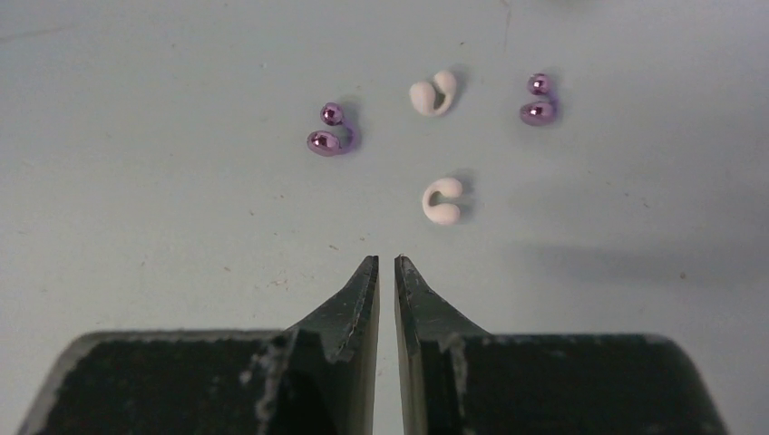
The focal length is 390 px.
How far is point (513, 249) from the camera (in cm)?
24.5
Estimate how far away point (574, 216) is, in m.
0.247
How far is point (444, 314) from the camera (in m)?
0.090
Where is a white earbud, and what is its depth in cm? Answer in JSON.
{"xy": [423, 91], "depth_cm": 21.6}
